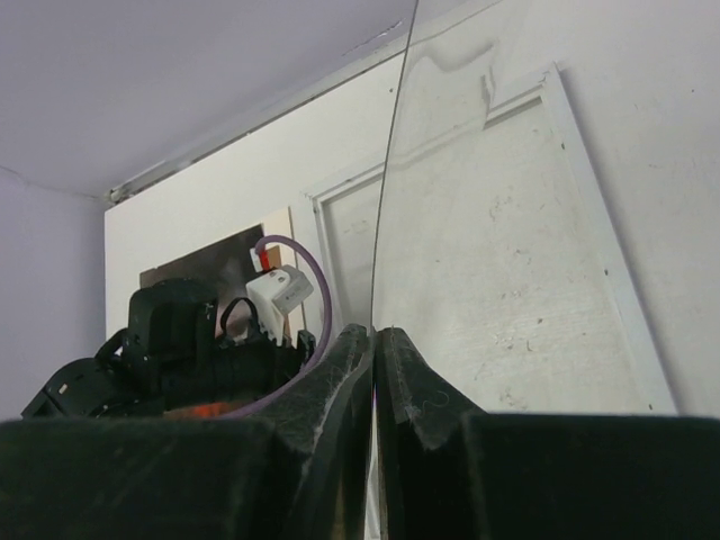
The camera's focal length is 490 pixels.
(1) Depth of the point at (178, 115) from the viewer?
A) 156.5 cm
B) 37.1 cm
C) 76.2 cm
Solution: C
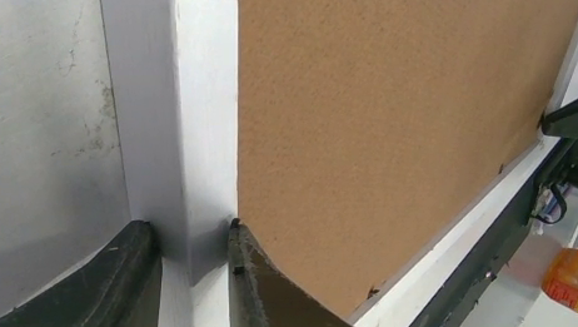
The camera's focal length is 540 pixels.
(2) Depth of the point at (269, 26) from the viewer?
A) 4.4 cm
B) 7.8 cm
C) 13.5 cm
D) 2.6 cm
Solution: C
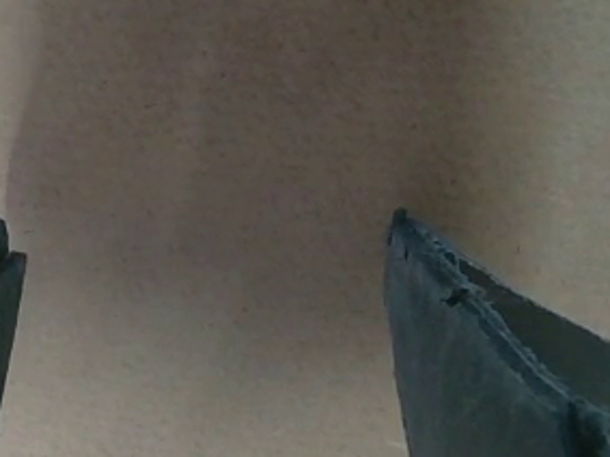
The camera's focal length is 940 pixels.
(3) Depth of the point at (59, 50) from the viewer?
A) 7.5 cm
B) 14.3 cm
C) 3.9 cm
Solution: B
